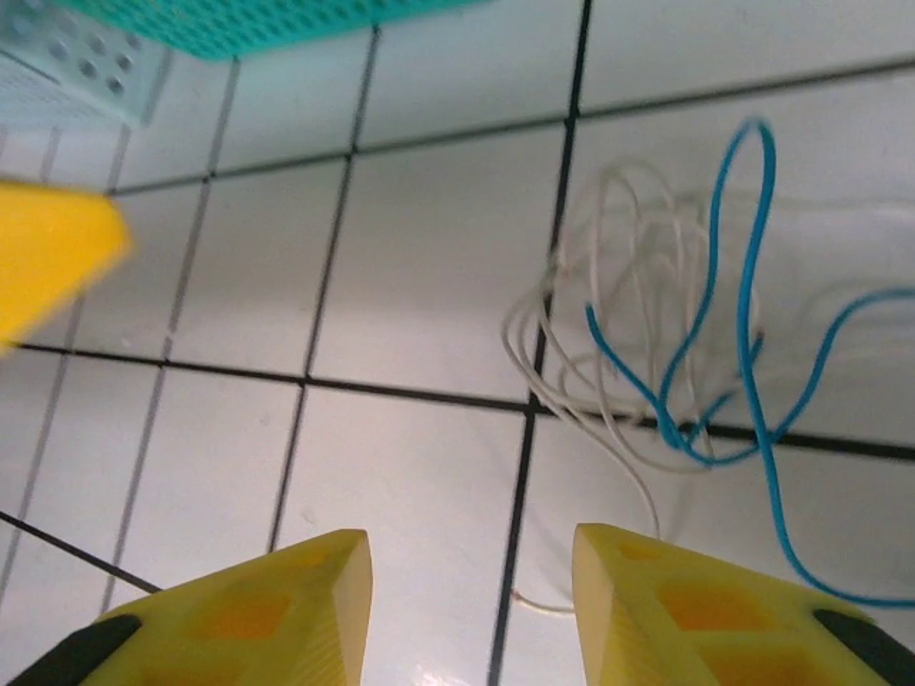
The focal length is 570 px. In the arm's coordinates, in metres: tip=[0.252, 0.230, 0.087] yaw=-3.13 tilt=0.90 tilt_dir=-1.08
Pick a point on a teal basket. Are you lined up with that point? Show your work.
Teal basket: pixel (215, 29)
Where the gripper would land if it went straight down: (608, 542)
Error right in the picture: about -0.151 m
Error up in the picture: about 0.229 m
Picture right, in the arm's axes = (cos(yaw), sin(yaw)) = (cos(-3.13), sin(-3.13)) = (-1.000, -0.012)
Picture up, in the arm's axes = (-sin(yaw), cos(yaw)) = (0.012, -1.000)
Move = error right * picture right + error up * picture up = -0.151 * (-1.000, -0.012) + 0.229 * (0.012, -1.000) = (0.154, -0.227) m
Target = tip + move = (0.252, 0.230) + (0.154, -0.227) = (0.406, 0.003) m
Distance to move = sqrt(0.154^2 + (-0.227)^2) = 0.274 m
Lined up (within 0.02 m)? 0.274 >= 0.02, so no
